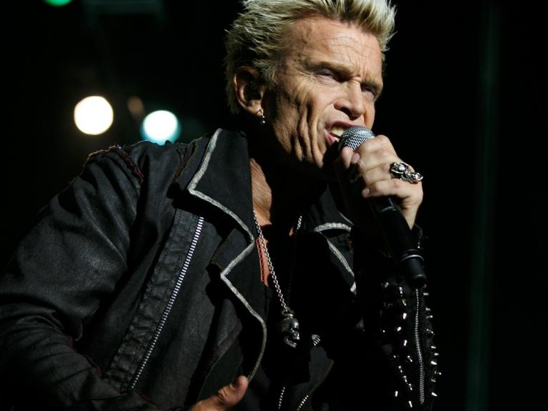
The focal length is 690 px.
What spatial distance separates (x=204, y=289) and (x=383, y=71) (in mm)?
1079

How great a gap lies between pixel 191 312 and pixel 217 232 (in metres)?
0.19

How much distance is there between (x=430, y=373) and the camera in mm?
1547

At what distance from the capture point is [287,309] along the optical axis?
1572mm

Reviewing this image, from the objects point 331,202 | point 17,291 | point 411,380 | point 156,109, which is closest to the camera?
point 17,291

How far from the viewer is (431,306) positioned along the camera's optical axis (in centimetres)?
267

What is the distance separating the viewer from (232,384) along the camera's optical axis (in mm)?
1065

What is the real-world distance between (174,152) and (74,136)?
2044 millimetres

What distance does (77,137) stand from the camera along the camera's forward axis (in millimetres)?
3510

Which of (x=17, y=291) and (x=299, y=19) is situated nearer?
(x=17, y=291)

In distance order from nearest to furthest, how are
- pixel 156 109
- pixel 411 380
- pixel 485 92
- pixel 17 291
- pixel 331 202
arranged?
pixel 17 291 → pixel 411 380 → pixel 331 202 → pixel 485 92 → pixel 156 109

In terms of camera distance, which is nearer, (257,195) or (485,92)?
(257,195)

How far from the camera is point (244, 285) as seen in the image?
1479 millimetres

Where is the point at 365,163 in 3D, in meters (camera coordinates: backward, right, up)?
(-1.35, 0.18, 0.08)

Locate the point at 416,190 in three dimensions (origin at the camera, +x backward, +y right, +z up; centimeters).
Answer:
(-137, 28, 3)

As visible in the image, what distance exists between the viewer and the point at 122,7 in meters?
3.69

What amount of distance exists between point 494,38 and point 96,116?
1990 millimetres

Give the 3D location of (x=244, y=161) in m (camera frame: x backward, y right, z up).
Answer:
(-1.66, -0.07, 0.11)

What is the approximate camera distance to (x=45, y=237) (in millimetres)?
1316

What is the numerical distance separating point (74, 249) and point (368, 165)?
583 millimetres

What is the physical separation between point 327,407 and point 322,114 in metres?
0.72

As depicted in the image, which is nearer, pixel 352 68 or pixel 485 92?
pixel 352 68

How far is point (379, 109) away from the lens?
295 centimetres
